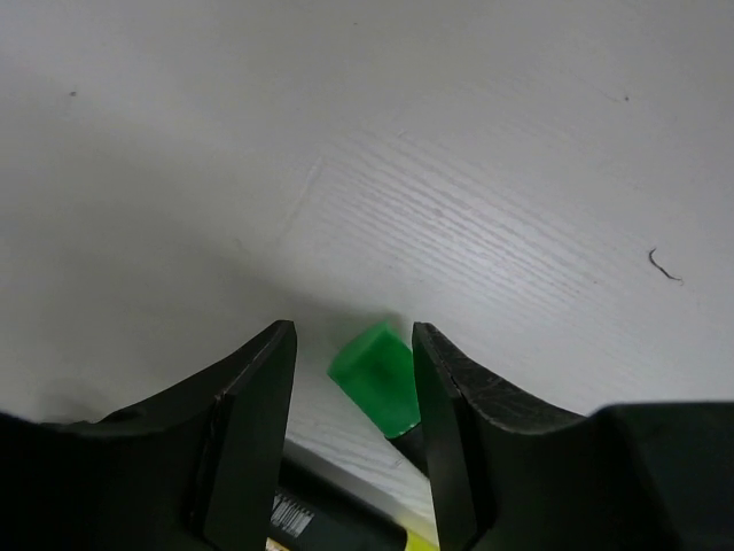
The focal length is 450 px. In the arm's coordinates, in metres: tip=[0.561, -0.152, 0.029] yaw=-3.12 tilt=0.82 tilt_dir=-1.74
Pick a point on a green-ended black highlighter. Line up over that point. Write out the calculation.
Green-ended black highlighter: pixel (373, 367)
Going straight down, the gripper lands at: (349, 326)
Error right in the picture ≈ 0.007 m
Error up in the picture ≈ -0.011 m
Picture right, in the arm's axes = (cos(yaw), sin(yaw)) = (cos(-3.12), sin(-3.12)) = (-1.000, -0.022)
Picture up, in the arm's axes = (-sin(yaw), cos(yaw)) = (0.022, -1.000)
Move = error right × picture right + error up × picture up = 0.007 × (-1.000, -0.022) + (-0.011) × (0.022, -1.000) = (-0.007, 0.011) m
New position = tip + move = (0.561, -0.152) + (-0.007, 0.011) = (0.554, -0.141) m
Distance to move = √((-0.007)² + 0.011²) = 0.013 m
Already lined up (within 0.02 m)? 0.013 < 0.02, so yes
